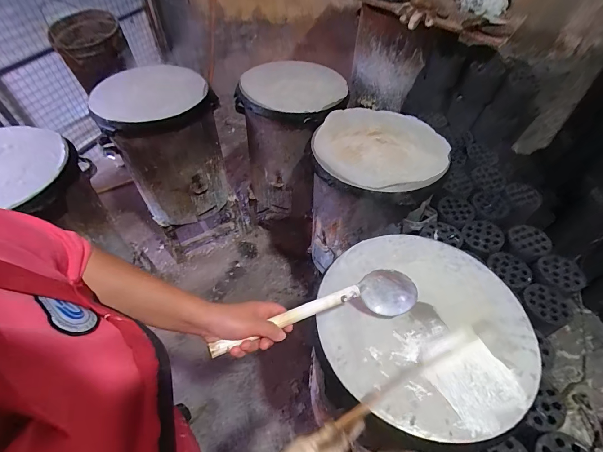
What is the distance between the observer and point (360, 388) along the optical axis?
505mm

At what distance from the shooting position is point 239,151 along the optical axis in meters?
2.05

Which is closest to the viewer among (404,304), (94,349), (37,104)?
(94,349)

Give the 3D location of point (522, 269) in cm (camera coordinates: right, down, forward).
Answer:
(54.5, 10.8, 77.8)

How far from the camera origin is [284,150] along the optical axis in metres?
1.17

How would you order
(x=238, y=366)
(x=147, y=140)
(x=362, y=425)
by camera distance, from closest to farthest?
(x=362, y=425), (x=147, y=140), (x=238, y=366)

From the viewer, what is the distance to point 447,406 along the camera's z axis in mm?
492

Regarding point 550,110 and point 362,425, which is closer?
point 362,425

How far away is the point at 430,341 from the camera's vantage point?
549mm

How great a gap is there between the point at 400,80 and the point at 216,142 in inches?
31.71

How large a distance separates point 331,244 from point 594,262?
130.0cm

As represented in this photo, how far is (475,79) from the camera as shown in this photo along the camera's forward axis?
1112 millimetres

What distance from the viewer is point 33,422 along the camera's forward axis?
192mm

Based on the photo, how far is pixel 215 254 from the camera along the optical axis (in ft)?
5.36

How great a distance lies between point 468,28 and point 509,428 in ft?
3.89

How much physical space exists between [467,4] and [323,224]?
1.07m

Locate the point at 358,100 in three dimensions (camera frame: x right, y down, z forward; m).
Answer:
(0.247, -0.551, 1.378)

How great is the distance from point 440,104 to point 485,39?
240mm

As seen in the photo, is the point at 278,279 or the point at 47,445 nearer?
the point at 47,445

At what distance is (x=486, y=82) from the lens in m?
1.09

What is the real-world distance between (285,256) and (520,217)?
100.2cm

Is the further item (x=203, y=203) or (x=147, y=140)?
(x=203, y=203)

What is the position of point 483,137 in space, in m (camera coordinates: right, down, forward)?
(0.633, -0.310, 1.098)
